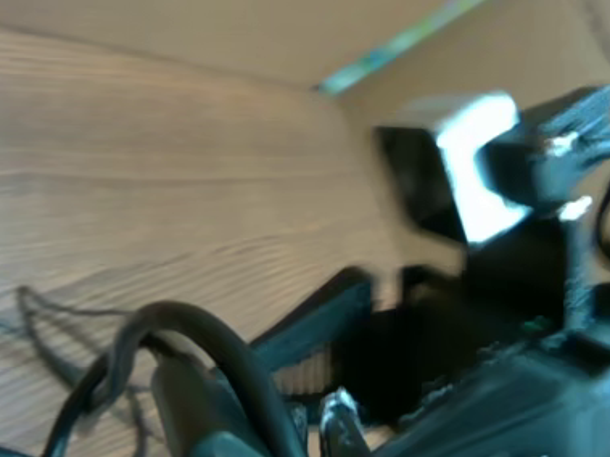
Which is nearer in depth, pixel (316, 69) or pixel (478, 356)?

The closer one is pixel (478, 356).

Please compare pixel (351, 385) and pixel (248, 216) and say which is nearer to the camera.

I'd say pixel (351, 385).

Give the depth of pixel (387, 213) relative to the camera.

Somewhere near 101.3 cm.

